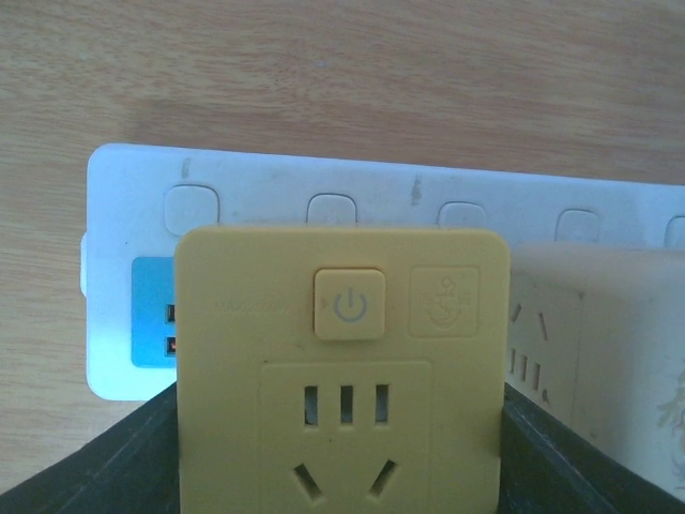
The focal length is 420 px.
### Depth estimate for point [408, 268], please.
About 0.075 metres.

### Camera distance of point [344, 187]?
Estimated at 0.130 metres.

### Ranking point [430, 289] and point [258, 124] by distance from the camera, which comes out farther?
Point [258, 124] is farther.

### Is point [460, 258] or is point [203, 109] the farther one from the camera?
My answer is point [203, 109].

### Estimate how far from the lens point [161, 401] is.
About 0.078 metres.

